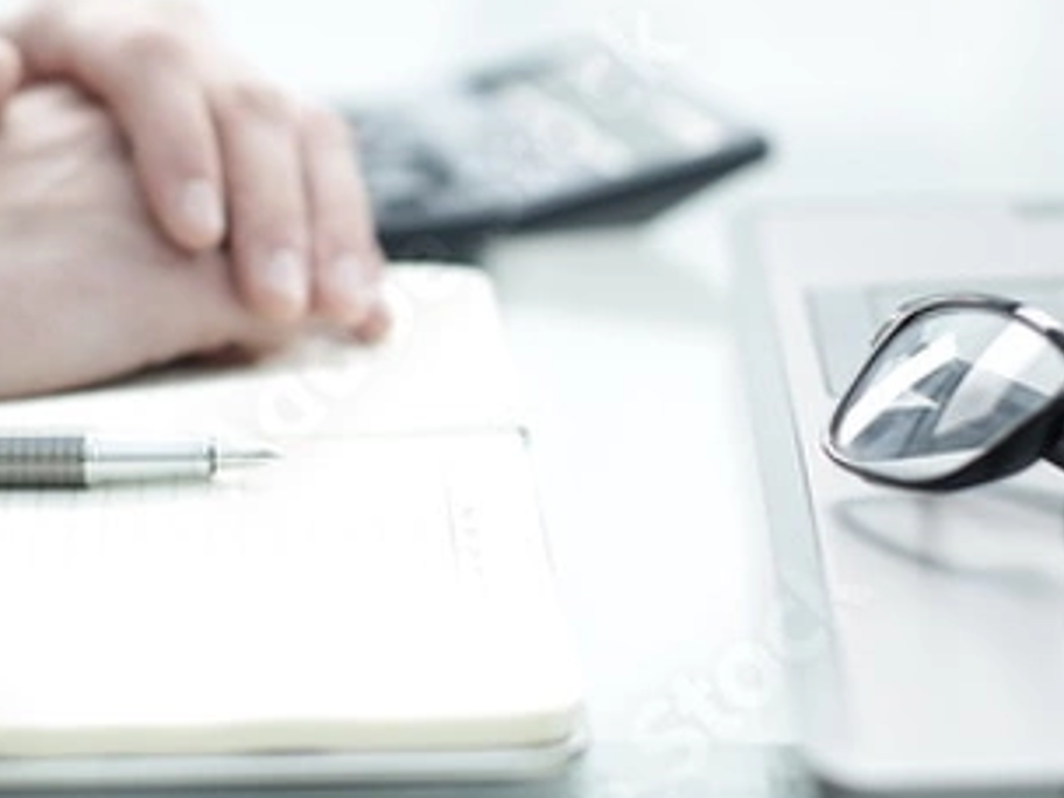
For this image, determine the depth of the calculator. Answer in centimeters.
Answer: 96.6 centimetres.
